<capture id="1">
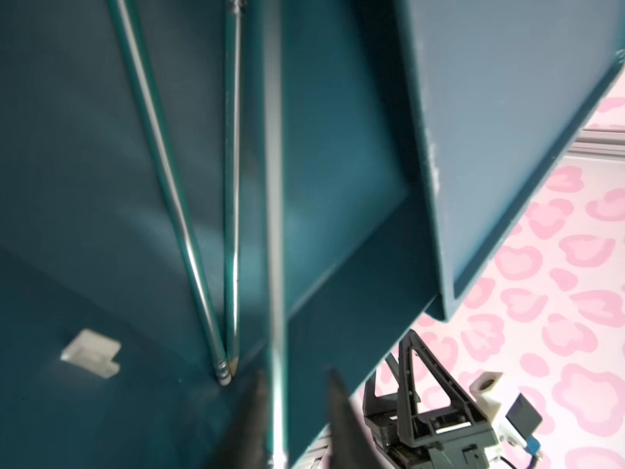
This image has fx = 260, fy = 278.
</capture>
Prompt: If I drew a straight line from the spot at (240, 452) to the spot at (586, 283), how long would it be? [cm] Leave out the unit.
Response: 63.1

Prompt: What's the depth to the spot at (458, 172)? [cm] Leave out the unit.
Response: 8.8

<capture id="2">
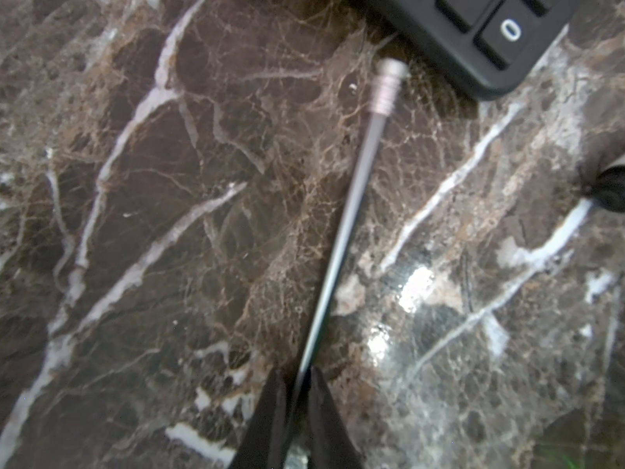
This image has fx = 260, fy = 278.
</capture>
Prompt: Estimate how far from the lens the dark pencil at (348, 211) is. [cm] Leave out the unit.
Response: 9.5

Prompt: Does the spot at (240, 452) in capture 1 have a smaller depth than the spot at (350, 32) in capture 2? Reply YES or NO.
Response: YES

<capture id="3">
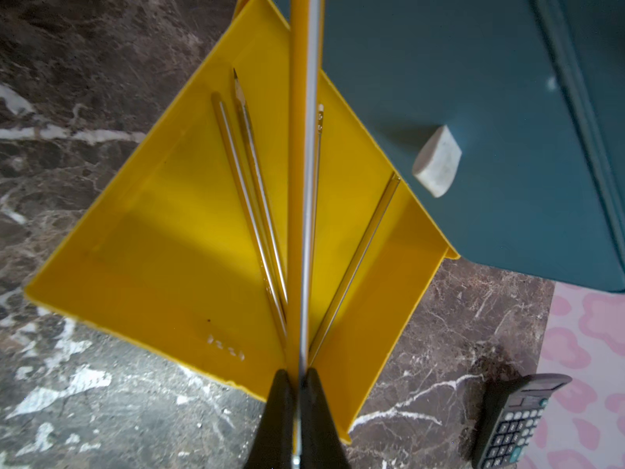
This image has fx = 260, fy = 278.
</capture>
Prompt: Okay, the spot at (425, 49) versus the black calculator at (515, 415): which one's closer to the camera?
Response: spot at (425, 49)

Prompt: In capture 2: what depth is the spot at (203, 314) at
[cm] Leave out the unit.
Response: 9.3

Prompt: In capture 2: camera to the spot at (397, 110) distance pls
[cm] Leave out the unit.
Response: 9.6

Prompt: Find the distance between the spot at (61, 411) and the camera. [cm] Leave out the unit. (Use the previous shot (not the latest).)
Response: 9.0

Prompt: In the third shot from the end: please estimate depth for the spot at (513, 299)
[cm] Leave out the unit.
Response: 52.3

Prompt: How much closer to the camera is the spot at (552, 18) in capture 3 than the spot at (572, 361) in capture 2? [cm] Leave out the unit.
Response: 3.2

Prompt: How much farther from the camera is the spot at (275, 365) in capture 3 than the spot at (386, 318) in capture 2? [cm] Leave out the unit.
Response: 10.1

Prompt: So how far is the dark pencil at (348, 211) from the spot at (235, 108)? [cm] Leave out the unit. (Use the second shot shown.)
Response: 5.4

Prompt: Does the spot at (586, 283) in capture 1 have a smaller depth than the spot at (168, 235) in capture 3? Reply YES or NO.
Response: NO

